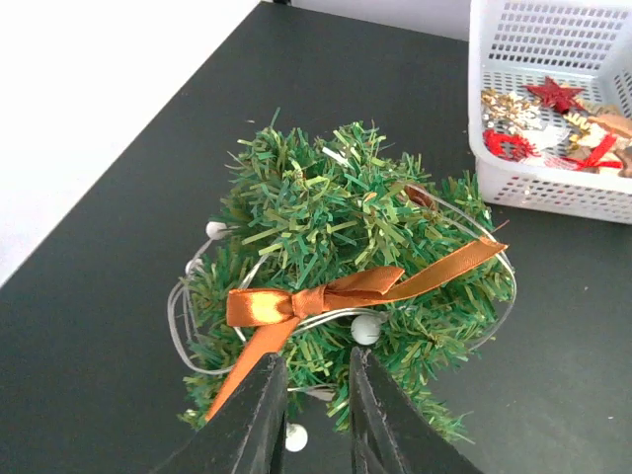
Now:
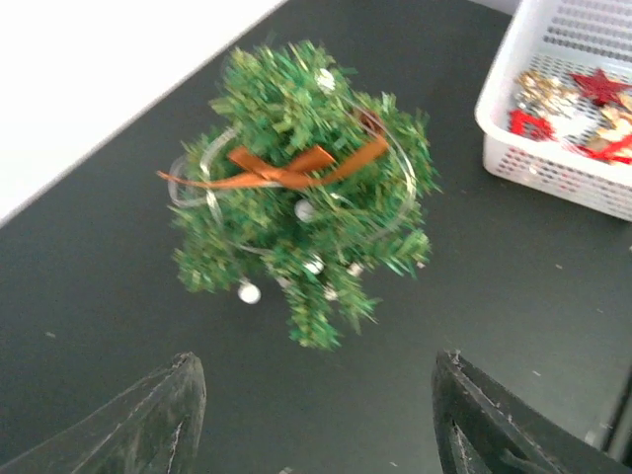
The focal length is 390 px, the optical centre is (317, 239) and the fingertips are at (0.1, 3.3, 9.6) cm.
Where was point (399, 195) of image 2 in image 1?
[498, 292]
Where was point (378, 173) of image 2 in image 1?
[470, 273]
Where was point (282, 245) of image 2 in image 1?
[342, 380]
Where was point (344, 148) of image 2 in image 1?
[421, 251]
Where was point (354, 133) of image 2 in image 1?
[438, 232]
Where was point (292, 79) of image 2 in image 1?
[365, 184]
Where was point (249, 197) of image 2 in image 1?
[301, 342]
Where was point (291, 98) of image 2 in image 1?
[374, 213]
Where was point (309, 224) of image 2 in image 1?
[373, 346]
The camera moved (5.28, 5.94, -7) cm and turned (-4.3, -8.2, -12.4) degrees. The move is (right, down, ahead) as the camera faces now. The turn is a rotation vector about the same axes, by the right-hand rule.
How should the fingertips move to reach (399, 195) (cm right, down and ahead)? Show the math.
Same point in image 1: (498, 292)
Lens distortion: small
Corrected for the turn = (498, 292) rotated by (4.3, 8.2, 12.4) degrees = (554, 312)
Shift in x = 554 - 399 = 155 px
Pixels from centre = 554 - 317 = 237 px
Depth = (focal length * move right - pixels from centre * move ahead) / shift = (390 * 5.28 - 237 * (-7)) / 155 = (2059.2 - (-1659)) / 155 = 3718.2 / 155 = 24.0 cm
Right of the camera = (x - centre x) * depth / focal length = (399 - 317) * 24.0 / 390 = 5.0 cm
Down from the camera = (y - centre y) * depth / focal length = (195 - 239) * 24.0 / 390 = -2.7 cm
Offset = (right, down, depth) - fingertips = (5.0, -2.7, 24.0) - (0.1, 3.3, 9.6) = (4.9, -6.0, 14.4) cm
Between the fingers? no
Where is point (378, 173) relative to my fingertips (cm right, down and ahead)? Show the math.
Same point in image 1: (470, 273)
Lens distortion: small
Corrected for the turn = (470, 273) rotated by (4.3, 8.2, 12.4) degrees = (528, 285)
Shift in x = 528 - 378 = 150 px
Pixels from centre = 528 - 317 = 211 px
Depth = (focal length * move right - pixels from centre * move ahead) / shift = (390 * 5.28 - 211 * (-7)) / 150 = (2059.2 - (-1477)) / 150 = 3536.2 / 150 = 23.6 cm
Right of the camera = (x - centre x) * depth / focal length = (378 - 317) * 23.6 / 390 = 3.7 cm
Down from the camera = (y - centre y) * depth / focal length = (173 - 239) * 23.6 / 390 = -4.0 cm
Offset = (right, down, depth) - fingertips = (3.7, -4.0, 23.6) - (0.1, 3.3, 9.6) = (3.6, -7.3, 14.0) cm
Between the fingers? no
